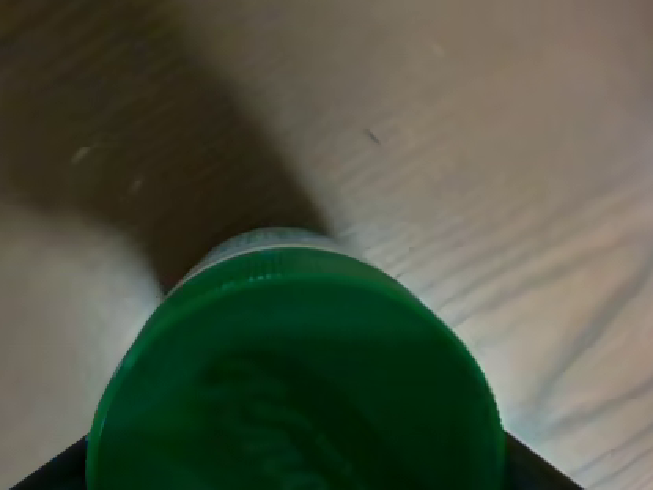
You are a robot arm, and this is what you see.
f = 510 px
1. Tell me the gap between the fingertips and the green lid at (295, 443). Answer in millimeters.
Distance is 25 mm.
